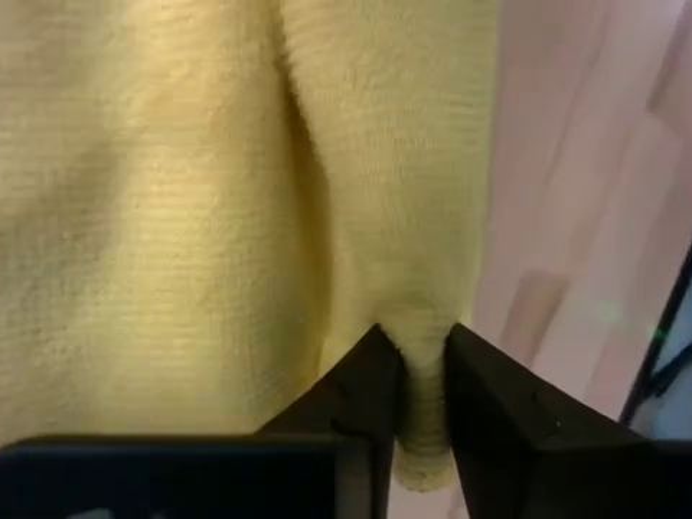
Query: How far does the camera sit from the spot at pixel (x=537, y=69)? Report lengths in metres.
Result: around 0.126 metres
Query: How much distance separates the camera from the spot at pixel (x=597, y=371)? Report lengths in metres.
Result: around 0.203 metres
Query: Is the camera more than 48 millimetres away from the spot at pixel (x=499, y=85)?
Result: yes
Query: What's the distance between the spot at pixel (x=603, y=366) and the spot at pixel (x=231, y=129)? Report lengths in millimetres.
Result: around 195 millimetres
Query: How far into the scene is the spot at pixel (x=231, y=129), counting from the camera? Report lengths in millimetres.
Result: around 95 millimetres
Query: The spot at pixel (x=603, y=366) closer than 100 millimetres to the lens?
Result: no
